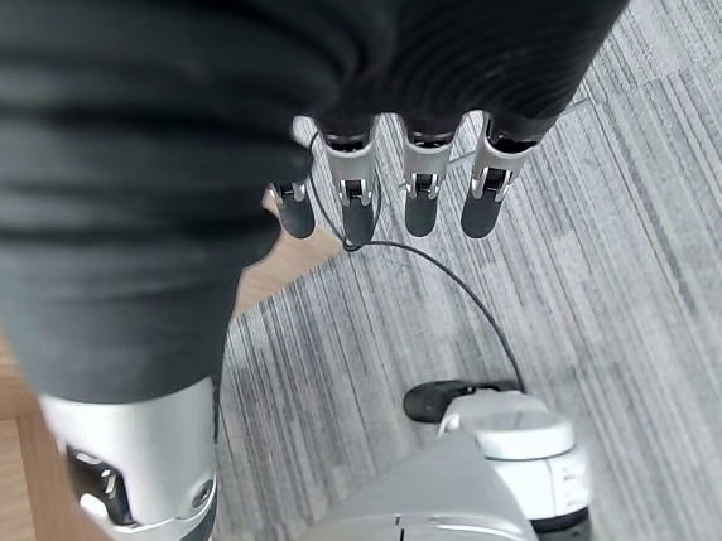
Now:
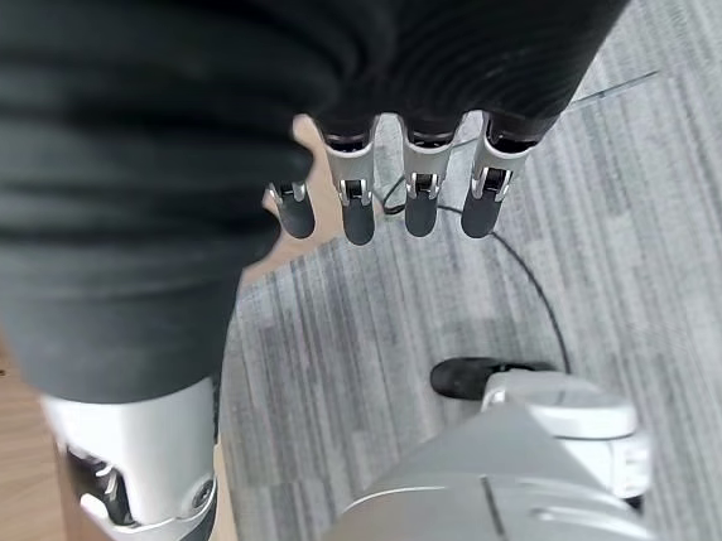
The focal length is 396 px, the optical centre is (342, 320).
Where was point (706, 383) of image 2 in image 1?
[662, 388]
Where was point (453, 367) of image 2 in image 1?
[424, 392]
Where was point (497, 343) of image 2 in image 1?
[464, 365]
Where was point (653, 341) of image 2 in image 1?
[607, 350]
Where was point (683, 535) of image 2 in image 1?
[660, 538]
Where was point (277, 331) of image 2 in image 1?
[250, 372]
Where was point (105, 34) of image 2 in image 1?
on the gripper
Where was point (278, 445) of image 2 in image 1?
[260, 486]
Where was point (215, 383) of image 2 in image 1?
on the gripper
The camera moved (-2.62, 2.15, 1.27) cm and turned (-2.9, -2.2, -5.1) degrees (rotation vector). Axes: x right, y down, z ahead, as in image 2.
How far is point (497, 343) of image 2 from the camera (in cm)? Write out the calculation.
Same point in image 1: (464, 365)
Lens distortion: small
Corrected for the turn = (464, 365) rotated by (2.9, 2.2, 5.1) degrees = (477, 357)
Shift in x = 477 − 497 = -20 px
Pixels from centre = 477 − 342 = 135 px
Depth = (focal length × move right − pixels from centre × move ahead) / shift = (396 × (-2.62) − 135 × 1.27) / (-20) = (-1037.52 − 171.45) / (-20) = -1208.97 / (-20) = 60.4 cm
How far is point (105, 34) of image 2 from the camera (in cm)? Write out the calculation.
Same point in image 1: it moves with the camera, so can't triangulate
Estimated depth ≈ 4.0 cm
